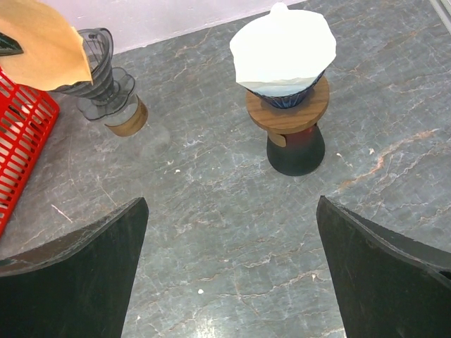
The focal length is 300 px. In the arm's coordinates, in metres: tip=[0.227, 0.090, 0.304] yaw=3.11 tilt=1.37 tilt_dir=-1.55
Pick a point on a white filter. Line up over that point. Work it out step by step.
White filter: at (283, 49)
Where the gripper would land: (292, 282)
Error right in the image ≈ 0.031 m, after correcting for the viewing angle (in raw pixels, the point is left of the landing spot)
Error up in the image ≈ 0.183 m
Image right, in the arm's axes = (cos(yaw), sin(yaw)) = (cos(3.11), sin(3.11)) = (-1.000, 0.032)
Image up, in the arm's axes = (-sin(yaw), cos(yaw)) = (-0.032, -1.000)
Move = error right × image right + error up × image up = 0.031 × (-1.000, 0.032) + 0.183 × (-0.032, -1.000) = (-0.037, -0.182) m
Target = tip + move = (0.227, 0.090) + (-0.037, -0.182) = (0.190, -0.092) m
Length of the move = √((-0.037)² + (-0.182)²) = 0.186 m
Lined up before the move (within 0.02 m)? 0.186 ≥ 0.02, so no
